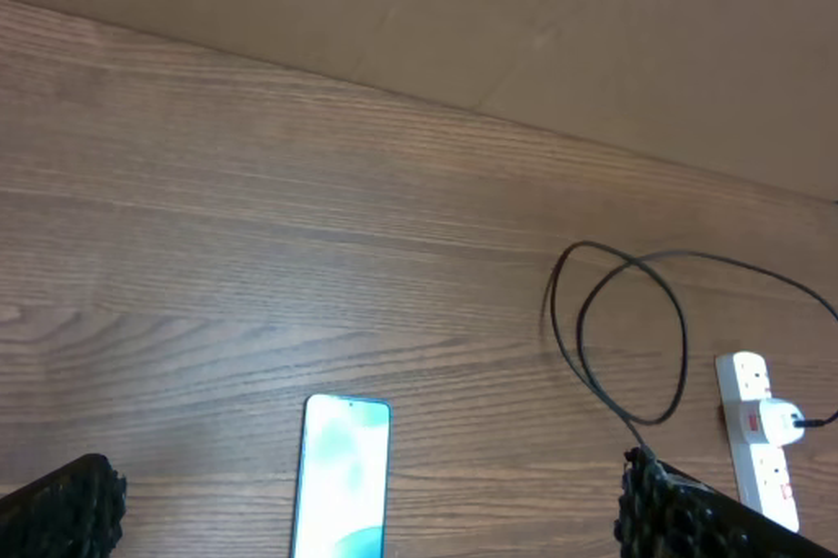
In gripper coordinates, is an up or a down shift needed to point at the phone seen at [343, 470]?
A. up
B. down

B. down

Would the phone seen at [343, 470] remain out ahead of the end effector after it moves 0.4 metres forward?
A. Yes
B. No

B. No

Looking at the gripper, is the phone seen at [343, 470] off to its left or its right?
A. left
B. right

A. left

